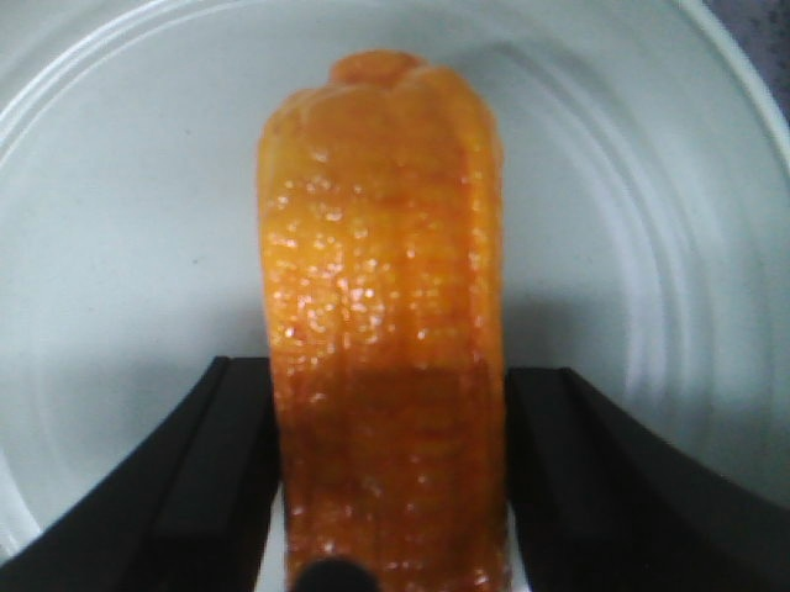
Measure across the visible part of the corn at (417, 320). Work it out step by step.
Physical size: about 3.6 cm
Edge pixels: (268, 323), (499, 319)
Size in pixels = sqrt((499 - 268)^2 + (323 - 319)^2) = 231 px
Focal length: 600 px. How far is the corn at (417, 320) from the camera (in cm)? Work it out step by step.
Distance from the camera = focal length * physical size / size in pixels = 600 * 3.6 / 231 = 9.4 cm
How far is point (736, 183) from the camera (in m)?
0.121
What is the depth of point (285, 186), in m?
0.091
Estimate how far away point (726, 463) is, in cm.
12.7
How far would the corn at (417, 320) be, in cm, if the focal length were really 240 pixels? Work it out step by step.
Distance from the camera = focal length * physical size / size in pixels = 240 * 3.6 / 231 = 3.7 cm
